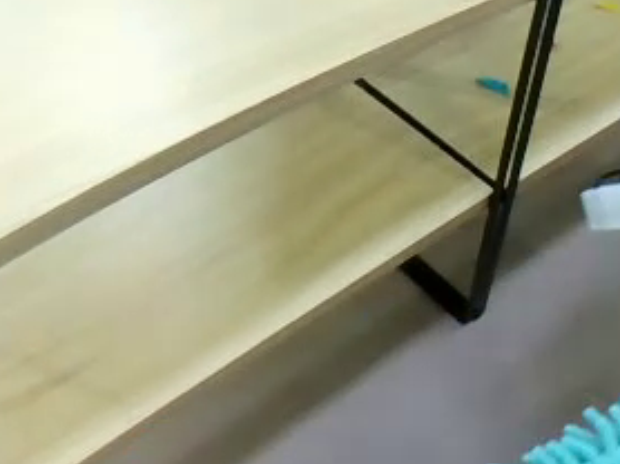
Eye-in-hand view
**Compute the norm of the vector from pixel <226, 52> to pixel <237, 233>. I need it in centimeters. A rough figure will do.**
Around 18 centimeters

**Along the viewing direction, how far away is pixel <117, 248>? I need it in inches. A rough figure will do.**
Around 21 inches

